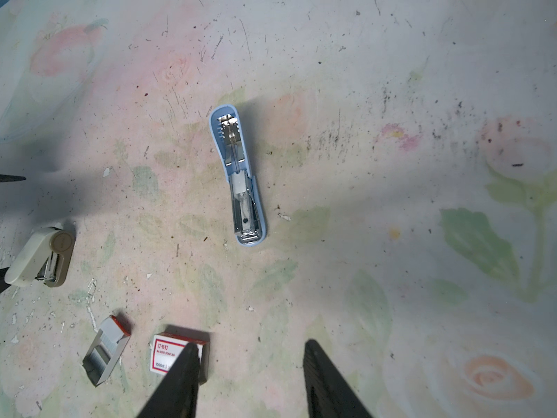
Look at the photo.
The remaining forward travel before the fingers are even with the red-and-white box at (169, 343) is 7.9 centimetres.
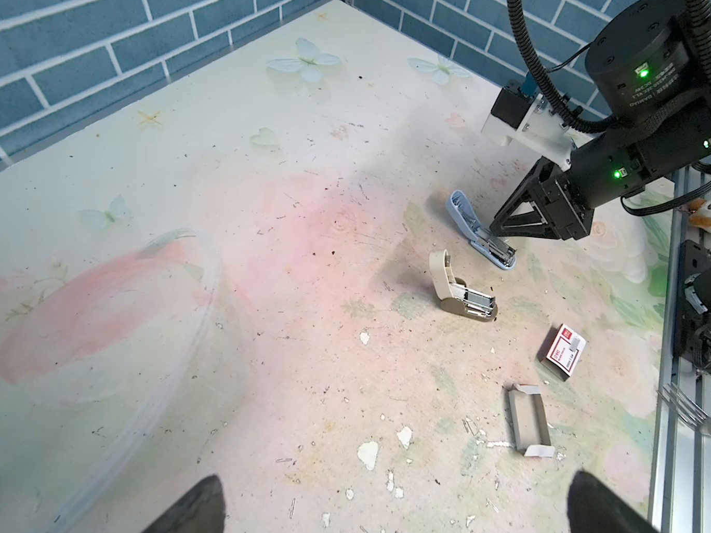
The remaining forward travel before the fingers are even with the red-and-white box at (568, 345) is 24.9 centimetres.
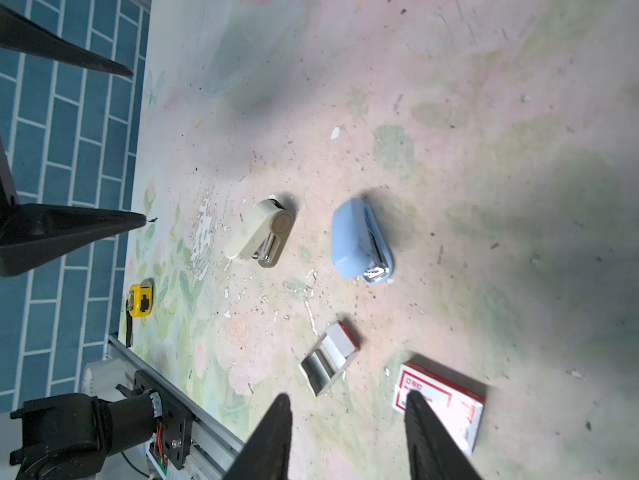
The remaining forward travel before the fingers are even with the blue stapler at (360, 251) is 9.6 centimetres.
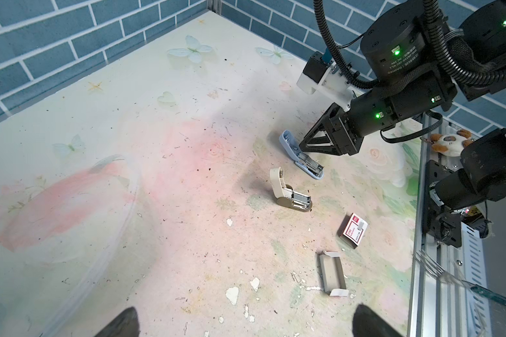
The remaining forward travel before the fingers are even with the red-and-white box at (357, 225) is 25.1 centimetres.
